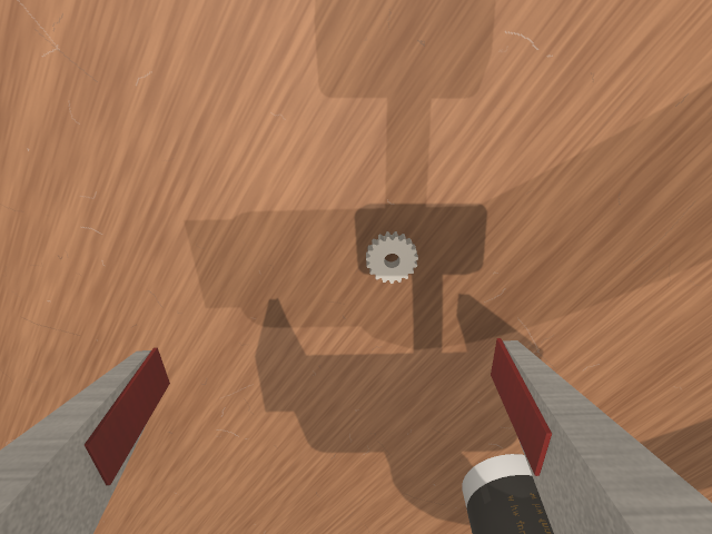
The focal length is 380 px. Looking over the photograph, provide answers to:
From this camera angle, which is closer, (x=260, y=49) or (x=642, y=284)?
(x=260, y=49)

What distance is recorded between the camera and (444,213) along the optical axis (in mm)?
182

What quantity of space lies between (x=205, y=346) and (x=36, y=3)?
0.170 m

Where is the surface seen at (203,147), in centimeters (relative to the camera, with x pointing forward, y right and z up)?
(17.1, -6.9, 5.4)

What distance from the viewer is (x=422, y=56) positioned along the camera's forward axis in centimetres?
15.3

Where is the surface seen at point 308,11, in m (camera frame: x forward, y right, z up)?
(0.147, -0.018, 0.098)

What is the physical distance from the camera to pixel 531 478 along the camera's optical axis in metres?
0.240

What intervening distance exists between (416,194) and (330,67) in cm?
6.5

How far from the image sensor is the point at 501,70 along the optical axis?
6.08 inches

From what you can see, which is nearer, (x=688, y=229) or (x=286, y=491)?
(x=688, y=229)

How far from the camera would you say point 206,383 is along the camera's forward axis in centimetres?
23.4

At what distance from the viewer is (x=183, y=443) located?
259 mm

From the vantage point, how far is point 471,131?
0.542ft

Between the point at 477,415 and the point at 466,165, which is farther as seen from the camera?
the point at 477,415

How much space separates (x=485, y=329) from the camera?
0.694 feet

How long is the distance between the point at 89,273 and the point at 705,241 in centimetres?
31.1

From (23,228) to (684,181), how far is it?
1.037ft
